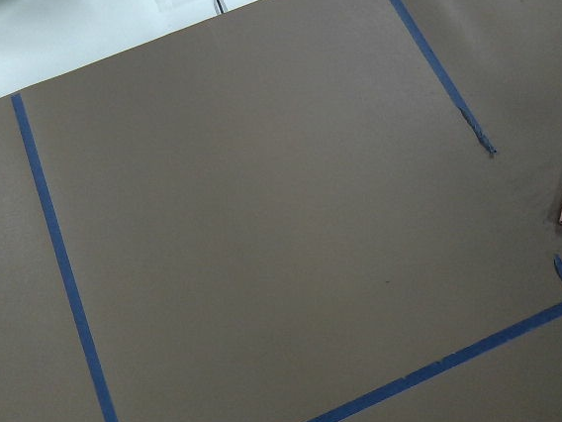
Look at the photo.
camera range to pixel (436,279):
0.406 metres.
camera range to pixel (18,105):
0.463 metres.
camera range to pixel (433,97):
0.456 metres.
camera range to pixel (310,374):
0.386 metres.
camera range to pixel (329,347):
0.392 metres.
